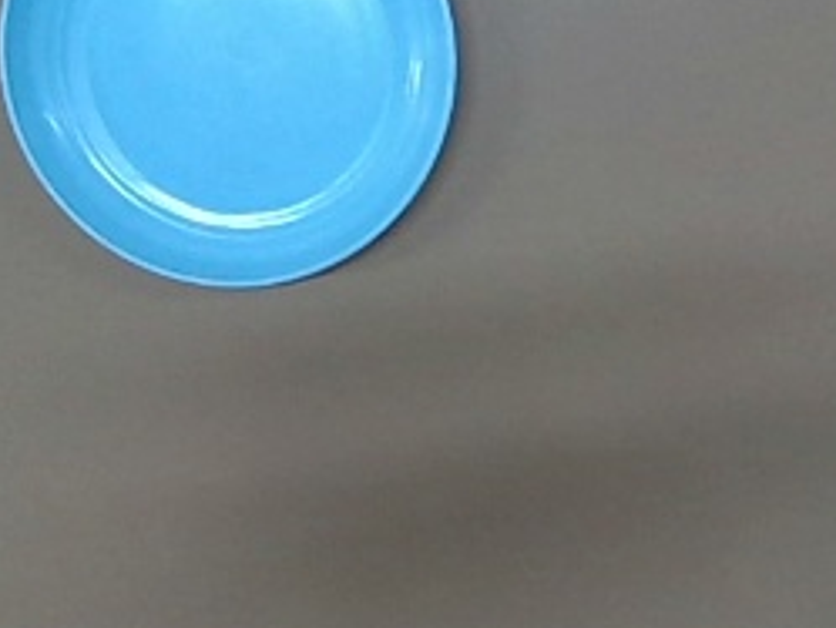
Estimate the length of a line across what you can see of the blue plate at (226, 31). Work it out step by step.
Physical size ~ 19.7 cm
Edge pixels: (1, 55), (454, 55)
Apparent size = 454 - 1 = 453 px
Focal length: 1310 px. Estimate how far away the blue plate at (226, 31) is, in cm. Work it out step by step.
Distance from the camera = focal length * physical size / apparent size = 1310 * 19.7 / 453 = 57.0 cm
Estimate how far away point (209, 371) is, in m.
0.612
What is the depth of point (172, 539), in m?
0.628
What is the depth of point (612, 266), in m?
0.598
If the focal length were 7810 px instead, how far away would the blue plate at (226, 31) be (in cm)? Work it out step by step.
Distance from the camera = focal length * physical size / apparent size = 7810 * 19.7 / 453 = 339.6 cm
